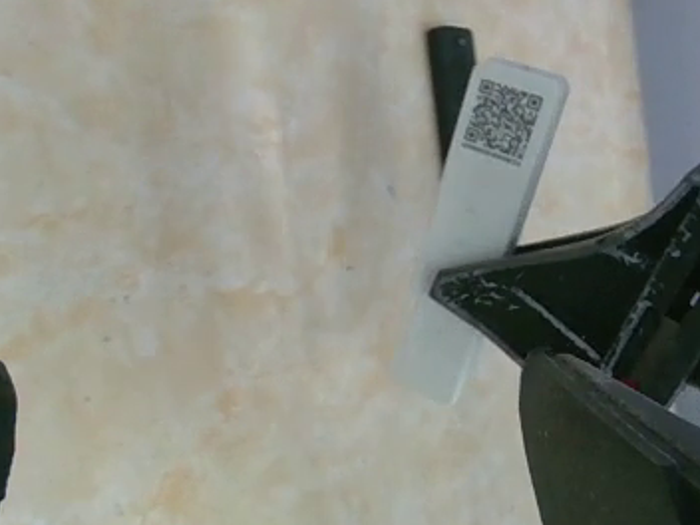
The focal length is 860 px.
1. Tell me the distance between the camera and the spot at (160,253). Report lengths in metres. Use a full sentence.
Seen from the camera, the spot at (160,253) lies at a depth of 0.376 meters.
2. Figure out whether the spot at (629,251) or the spot at (98,134) is nearer the camera. Use a full sentence.
Between the spot at (98,134) and the spot at (629,251), the one that comes first in depth is the spot at (629,251).
3. I need the actual distance from the spot at (629,251) to the spot at (261,269), not the on-screen one. Report lengths in metres. Use a full sentence.
The estimated distance from the spot at (261,269) to the spot at (629,251) is 0.181 meters.
